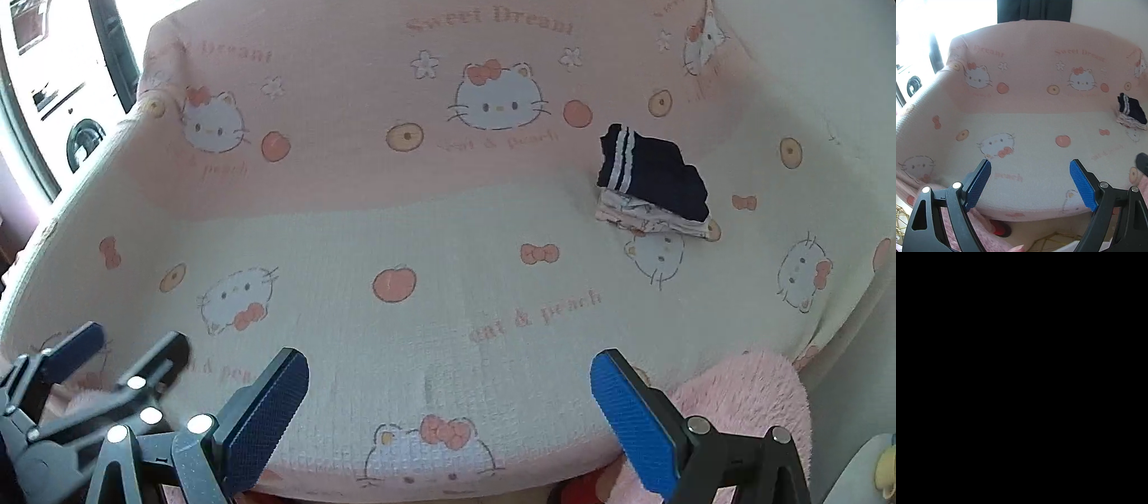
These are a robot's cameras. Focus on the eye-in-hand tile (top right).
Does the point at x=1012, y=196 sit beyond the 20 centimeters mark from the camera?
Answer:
Yep.
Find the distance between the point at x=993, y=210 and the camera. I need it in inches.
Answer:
Its depth is about 10.9 inches.
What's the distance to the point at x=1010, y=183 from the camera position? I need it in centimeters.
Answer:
I'd say 33.0 centimeters.
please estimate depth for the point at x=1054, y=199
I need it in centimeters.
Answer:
Its depth is about 28.4 centimeters.
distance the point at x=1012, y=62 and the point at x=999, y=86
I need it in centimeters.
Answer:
About 14.2 centimeters apart.
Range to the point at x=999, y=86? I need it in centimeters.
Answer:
About 59.6 centimeters from the camera.
